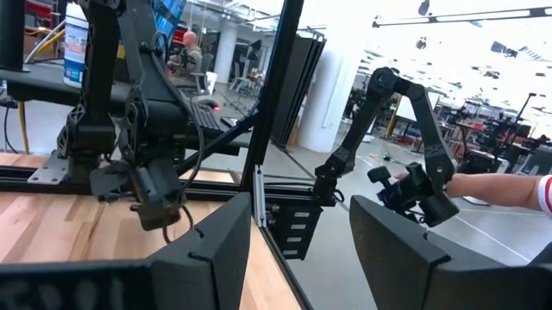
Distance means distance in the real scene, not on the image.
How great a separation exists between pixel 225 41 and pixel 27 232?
15.301ft

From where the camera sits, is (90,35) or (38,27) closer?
(90,35)

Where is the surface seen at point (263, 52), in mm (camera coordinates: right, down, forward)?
(-251, -1778, 4694)

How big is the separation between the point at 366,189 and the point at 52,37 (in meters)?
3.294

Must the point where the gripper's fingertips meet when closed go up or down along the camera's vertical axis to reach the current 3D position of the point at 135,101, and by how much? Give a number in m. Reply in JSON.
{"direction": "up", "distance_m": 0.092}

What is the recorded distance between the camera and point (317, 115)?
167.66 inches

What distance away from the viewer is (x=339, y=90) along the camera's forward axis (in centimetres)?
418.7

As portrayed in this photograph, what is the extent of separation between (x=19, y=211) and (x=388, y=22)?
5.367 meters

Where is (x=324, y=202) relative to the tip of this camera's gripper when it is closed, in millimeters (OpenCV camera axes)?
(124, 113, 703)

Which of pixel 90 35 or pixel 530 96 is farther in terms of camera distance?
pixel 530 96

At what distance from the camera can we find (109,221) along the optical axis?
0.508m

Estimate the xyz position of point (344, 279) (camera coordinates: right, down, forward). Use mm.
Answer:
(448, 827, 1883)

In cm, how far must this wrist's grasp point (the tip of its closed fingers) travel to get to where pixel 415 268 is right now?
5.0

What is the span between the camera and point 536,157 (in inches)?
158.42

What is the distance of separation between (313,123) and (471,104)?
2906mm

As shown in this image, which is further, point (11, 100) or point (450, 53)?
point (450, 53)

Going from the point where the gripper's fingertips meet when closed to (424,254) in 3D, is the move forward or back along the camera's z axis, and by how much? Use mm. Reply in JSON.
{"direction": "back", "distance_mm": 47}

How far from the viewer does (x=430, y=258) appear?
6.1 cm

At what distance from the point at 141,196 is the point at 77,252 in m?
0.168

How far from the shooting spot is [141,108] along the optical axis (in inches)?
13.82

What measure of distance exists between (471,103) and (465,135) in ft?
2.029

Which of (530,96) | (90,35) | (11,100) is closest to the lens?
(90,35)

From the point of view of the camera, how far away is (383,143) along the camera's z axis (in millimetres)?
5384

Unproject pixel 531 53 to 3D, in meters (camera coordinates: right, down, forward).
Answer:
(4.011, -1.645, 4.379)

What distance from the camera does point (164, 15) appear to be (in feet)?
3.270

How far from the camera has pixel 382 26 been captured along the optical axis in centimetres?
481.9

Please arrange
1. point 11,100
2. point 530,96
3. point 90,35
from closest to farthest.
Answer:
point 90,35 < point 11,100 < point 530,96
